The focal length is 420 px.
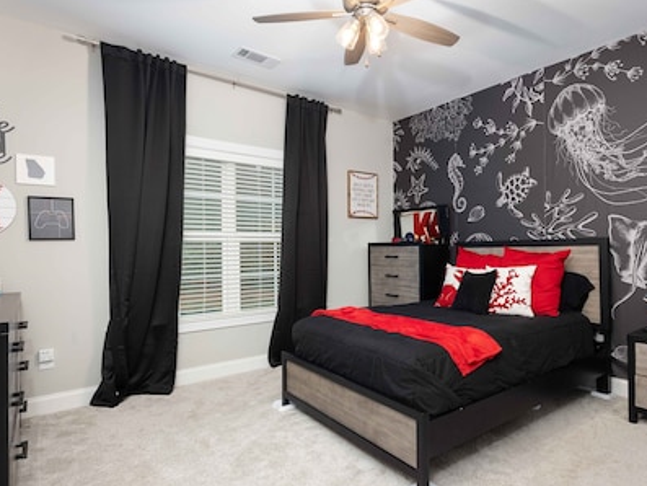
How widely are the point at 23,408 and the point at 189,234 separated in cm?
154

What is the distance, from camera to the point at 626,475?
1868 mm

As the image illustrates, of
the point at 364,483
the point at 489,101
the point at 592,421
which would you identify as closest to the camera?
the point at 364,483

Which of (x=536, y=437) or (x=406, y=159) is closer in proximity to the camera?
(x=536, y=437)

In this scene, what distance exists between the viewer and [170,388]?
3405 mm

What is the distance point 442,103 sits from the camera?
424 cm

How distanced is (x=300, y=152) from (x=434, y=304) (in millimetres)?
1894

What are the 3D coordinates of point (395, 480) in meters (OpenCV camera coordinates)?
(0.36, 1.14, 2.02)

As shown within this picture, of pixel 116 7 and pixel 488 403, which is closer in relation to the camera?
pixel 488 403

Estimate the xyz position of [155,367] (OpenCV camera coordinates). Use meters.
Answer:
(-1.22, 0.94, 3.43)

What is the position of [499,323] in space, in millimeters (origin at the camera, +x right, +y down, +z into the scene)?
(1111, 505, 2525)

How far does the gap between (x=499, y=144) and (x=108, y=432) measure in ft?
11.9

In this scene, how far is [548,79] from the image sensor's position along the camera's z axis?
3262 mm

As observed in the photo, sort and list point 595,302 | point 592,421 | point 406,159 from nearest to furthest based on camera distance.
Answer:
point 592,421 < point 595,302 < point 406,159

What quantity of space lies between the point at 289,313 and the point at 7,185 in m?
2.22

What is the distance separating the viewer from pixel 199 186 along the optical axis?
3.75m

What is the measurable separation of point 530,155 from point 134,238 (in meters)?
3.21

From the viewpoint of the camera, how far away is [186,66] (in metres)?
3.58

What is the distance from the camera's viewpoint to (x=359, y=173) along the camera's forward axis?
4.56 metres

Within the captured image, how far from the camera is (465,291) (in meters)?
3.10

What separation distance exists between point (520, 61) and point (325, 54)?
1.56m

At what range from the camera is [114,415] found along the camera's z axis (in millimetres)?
3040

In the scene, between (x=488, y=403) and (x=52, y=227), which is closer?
(x=488, y=403)
